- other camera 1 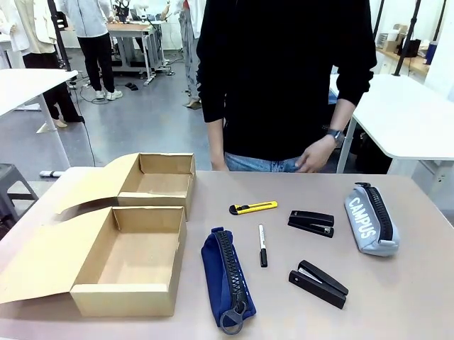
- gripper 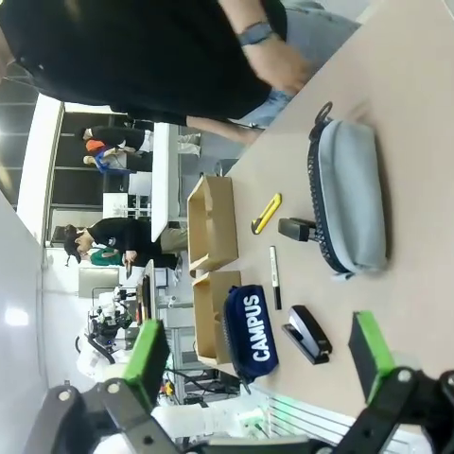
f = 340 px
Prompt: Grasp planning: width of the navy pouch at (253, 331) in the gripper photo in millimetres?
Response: roughly 100 mm

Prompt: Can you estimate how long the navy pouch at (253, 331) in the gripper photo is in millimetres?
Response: roughly 208 mm

